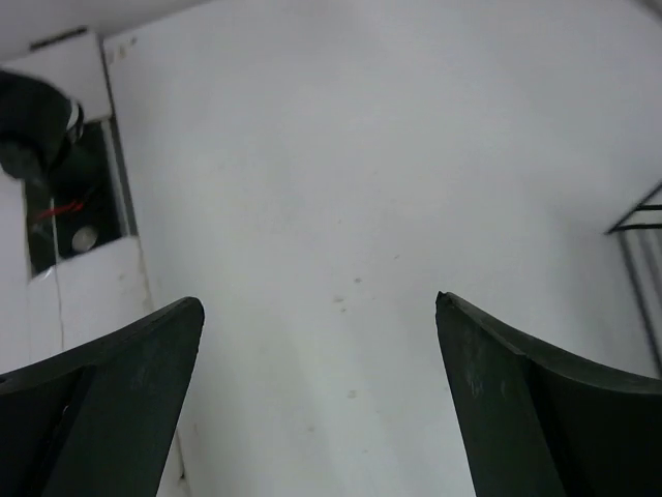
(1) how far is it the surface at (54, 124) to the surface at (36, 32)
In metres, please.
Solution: 0.332 m
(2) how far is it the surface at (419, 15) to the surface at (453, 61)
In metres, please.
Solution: 0.106 m
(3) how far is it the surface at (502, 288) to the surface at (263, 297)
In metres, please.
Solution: 0.235 m
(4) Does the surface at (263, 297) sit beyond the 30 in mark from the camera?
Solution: no
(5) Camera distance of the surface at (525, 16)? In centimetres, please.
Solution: 55.1 cm
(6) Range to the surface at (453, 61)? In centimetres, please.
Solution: 52.8 cm
